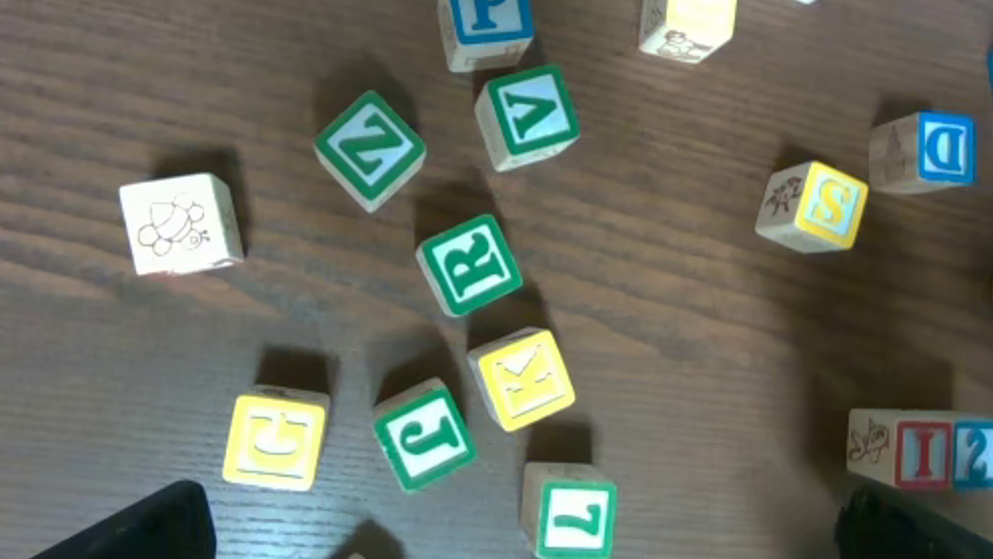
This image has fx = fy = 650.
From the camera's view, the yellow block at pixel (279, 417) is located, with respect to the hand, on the left.
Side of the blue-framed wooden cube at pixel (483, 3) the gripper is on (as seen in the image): right
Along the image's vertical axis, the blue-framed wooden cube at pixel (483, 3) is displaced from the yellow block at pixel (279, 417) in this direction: up.
